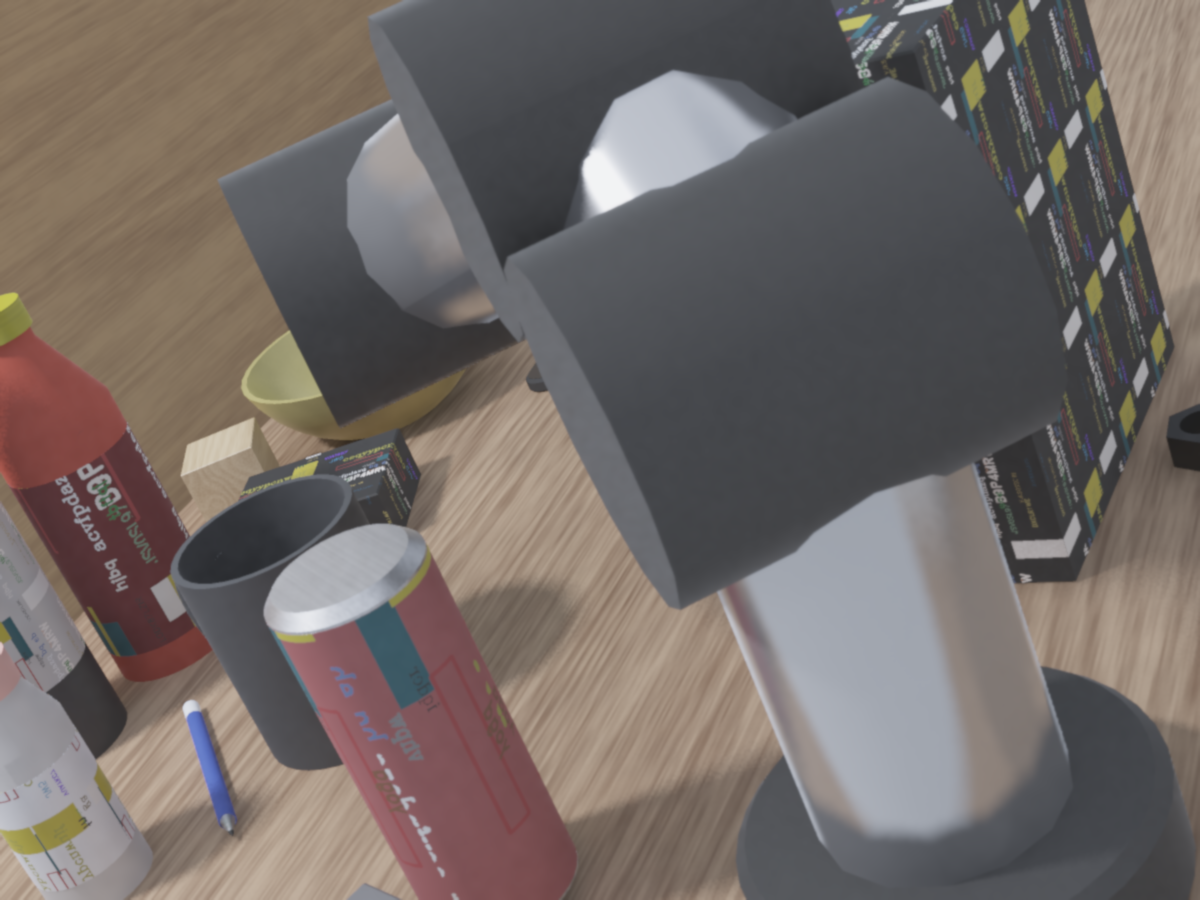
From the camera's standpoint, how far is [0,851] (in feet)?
2.434

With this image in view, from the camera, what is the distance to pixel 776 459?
39.9 centimetres

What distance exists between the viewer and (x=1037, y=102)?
24.70 inches

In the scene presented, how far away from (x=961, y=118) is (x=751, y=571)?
8.34 inches

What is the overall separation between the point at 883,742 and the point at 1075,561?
0.202 meters

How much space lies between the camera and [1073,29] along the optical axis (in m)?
0.664

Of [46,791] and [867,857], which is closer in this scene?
[867,857]

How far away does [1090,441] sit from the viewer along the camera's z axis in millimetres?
649

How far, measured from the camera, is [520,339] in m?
0.487

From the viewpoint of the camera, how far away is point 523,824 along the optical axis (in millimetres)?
562

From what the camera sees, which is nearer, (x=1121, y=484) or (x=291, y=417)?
(x=1121, y=484)

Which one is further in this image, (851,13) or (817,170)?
(851,13)

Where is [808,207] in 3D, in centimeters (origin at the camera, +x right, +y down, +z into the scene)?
(4.7, -5.4, 40.3)

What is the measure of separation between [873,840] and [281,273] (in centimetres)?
25.8

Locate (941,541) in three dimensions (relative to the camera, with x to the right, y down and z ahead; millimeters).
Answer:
(83, 22, 434)

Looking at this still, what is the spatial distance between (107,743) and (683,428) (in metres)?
0.475

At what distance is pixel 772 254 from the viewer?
0.398 meters
